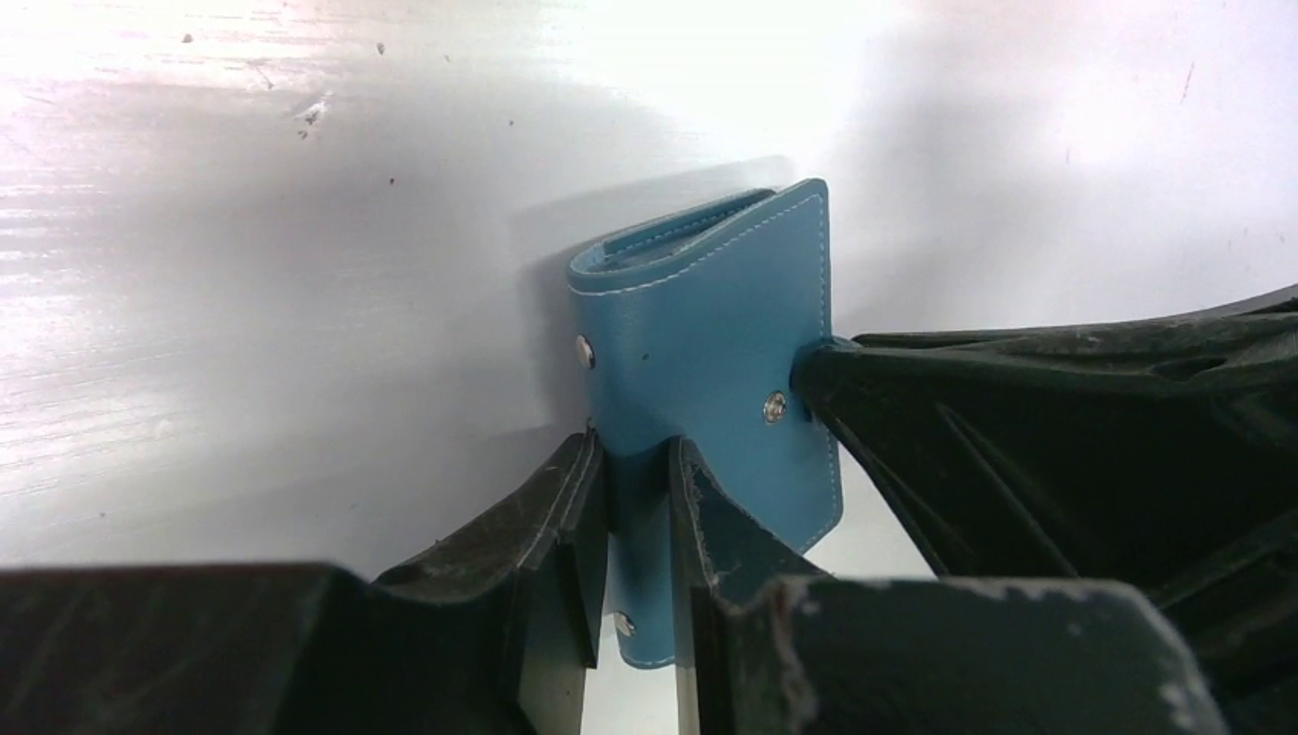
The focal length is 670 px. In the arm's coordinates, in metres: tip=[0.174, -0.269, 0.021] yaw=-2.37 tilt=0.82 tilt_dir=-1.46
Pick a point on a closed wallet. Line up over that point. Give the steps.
Closed wallet: pixel (712, 339)
Where the gripper would land: (607, 430)
Gap right in the picture ~ 0.013 m
Gap up in the picture ~ 0.026 m
Picture right, in the arm's axes = (cos(yaw), sin(yaw)) = (cos(-2.37), sin(-2.37)) = (-0.717, -0.697)
Picture up, in the arm's axes = (-sin(yaw), cos(yaw)) = (0.697, -0.717)
Move = gap right * picture right + gap up * picture up = 0.013 * (-0.717, -0.697) + 0.026 * (0.697, -0.717) = (0.009, -0.028) m
New position = tip + move = (0.174, -0.269) + (0.009, -0.028) = (0.183, -0.297) m
Length of the move = sqrt(0.009**2 + (-0.028)**2) = 0.029 m
Lined up to begin with (within 0.02 m)? 0.029 >= 0.02, so no
